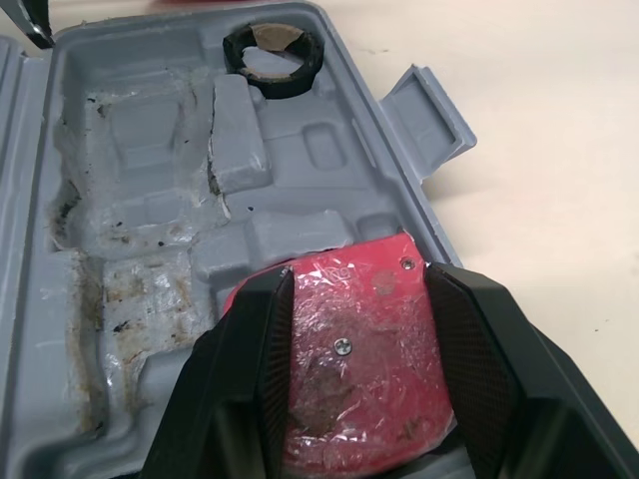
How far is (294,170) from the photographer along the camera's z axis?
0.146 meters

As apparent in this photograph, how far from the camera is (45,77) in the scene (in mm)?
155

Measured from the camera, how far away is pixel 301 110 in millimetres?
163

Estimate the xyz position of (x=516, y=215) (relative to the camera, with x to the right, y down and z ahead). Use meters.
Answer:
(0.074, -0.009, 0.149)

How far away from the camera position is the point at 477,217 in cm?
14.8

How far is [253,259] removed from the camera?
12.1cm

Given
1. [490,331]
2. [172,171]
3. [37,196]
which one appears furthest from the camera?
[172,171]

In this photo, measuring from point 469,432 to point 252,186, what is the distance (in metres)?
0.102

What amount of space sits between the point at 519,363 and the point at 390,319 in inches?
1.39

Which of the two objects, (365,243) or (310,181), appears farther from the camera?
(310,181)

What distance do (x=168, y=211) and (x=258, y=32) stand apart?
101mm

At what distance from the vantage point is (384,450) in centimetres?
8.1

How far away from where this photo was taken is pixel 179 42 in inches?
7.26

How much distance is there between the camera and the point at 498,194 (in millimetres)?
154

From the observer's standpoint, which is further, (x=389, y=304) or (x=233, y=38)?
(x=233, y=38)

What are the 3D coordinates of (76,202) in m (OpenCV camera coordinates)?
(-0.085, -0.013, 0.135)

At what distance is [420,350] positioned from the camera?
87 mm

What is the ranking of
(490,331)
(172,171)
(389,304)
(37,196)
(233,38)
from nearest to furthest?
(490,331), (389,304), (37,196), (172,171), (233,38)

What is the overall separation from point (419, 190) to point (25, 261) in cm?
12.3

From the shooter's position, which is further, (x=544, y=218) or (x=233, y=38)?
(x=233, y=38)

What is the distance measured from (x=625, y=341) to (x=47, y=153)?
0.204m

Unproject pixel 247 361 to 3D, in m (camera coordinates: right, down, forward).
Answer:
(-0.012, 0.020, 0.063)

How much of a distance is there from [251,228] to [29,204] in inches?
2.77
